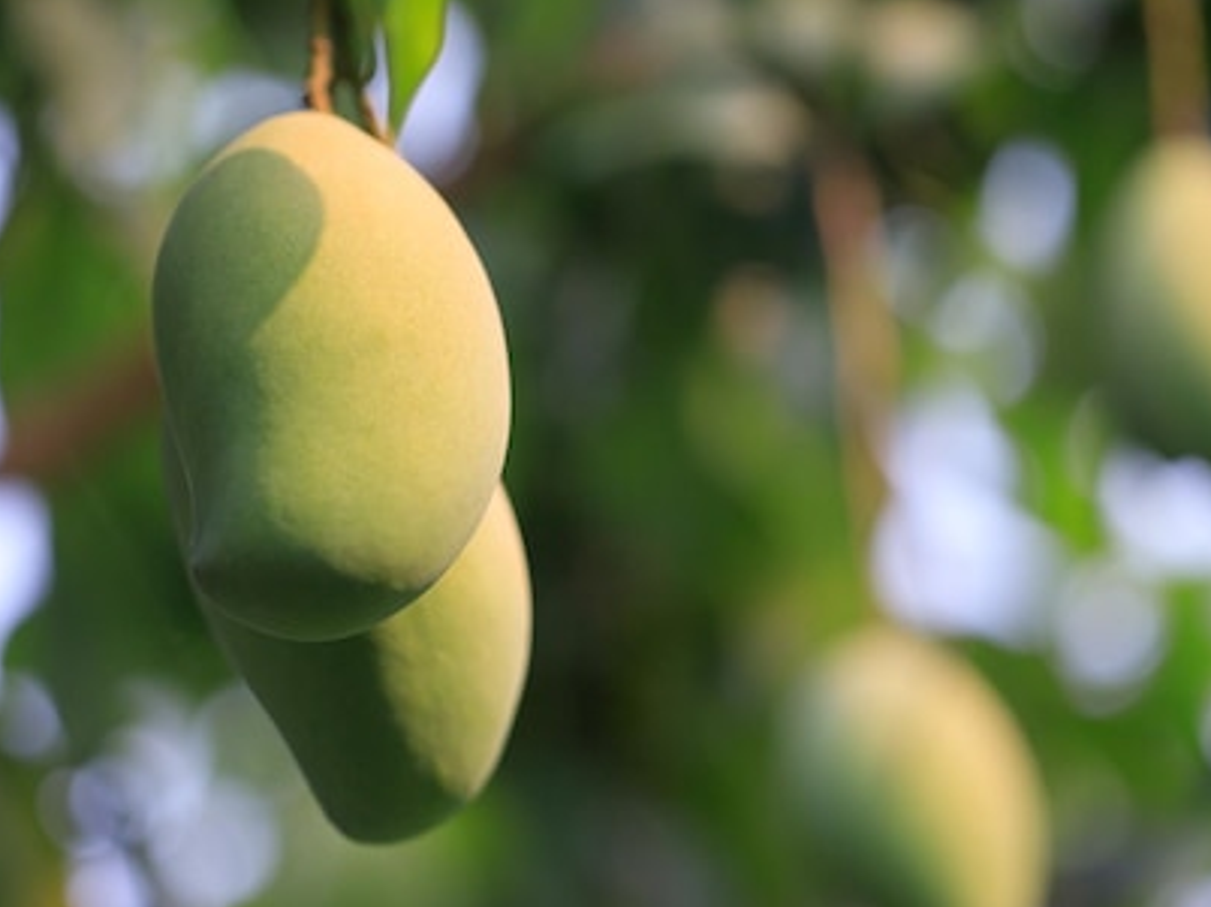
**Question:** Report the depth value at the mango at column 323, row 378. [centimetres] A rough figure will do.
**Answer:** 83 centimetres

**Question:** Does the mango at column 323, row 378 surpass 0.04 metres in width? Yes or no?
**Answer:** yes

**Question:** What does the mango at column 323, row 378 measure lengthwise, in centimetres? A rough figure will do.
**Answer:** 11 centimetres

